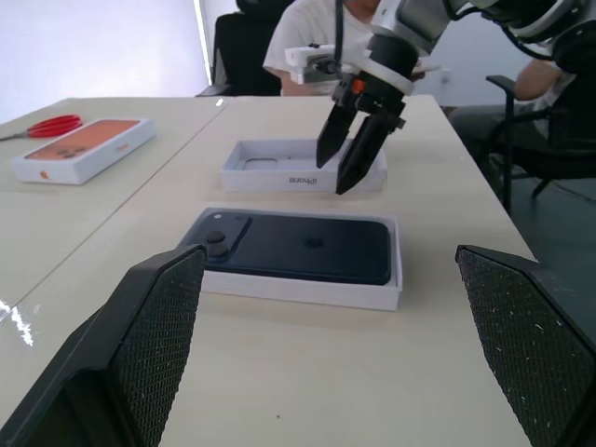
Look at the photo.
I want to know how far the black chair @ x=549, y=122 is from the camera.
Answer:
99.0 cm
I want to know how far the phone @ x=298, y=246 is from the camera.
Answer:
28.7 cm
I want to know how far the person @ x=317, y=22 is from the camera.
Answer:
89.3 cm
I want to know how far the spot at pixel x=304, y=325 is from the camera.
Answer:
24.5 cm
I want to know how far the spot at pixel x=488, y=267 is from the camera.
Answer:
8.7 cm
I want to know how far the spot at pixel x=569, y=42 is from the camera.
Answer:
30.1 cm
I need the actual distance from the phone @ x=298, y=246 to the spot at pixel x=569, y=42, not the on-screen one.
Answer:
28.2 cm
